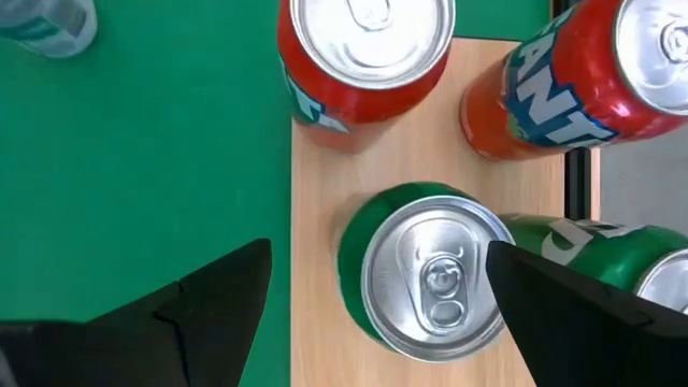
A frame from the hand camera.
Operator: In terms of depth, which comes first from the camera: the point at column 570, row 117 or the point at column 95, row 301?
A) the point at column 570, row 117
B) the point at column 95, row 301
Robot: A
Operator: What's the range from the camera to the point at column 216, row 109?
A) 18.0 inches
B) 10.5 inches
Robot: B
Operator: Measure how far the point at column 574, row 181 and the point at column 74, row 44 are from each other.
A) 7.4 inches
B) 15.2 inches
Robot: B
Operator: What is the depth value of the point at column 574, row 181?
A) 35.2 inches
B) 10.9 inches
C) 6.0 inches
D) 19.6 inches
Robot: B
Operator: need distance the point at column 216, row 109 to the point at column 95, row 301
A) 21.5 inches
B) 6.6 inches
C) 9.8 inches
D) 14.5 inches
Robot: B
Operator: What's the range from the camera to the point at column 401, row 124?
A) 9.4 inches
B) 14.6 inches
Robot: A
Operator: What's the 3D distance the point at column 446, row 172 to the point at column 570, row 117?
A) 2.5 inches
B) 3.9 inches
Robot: B
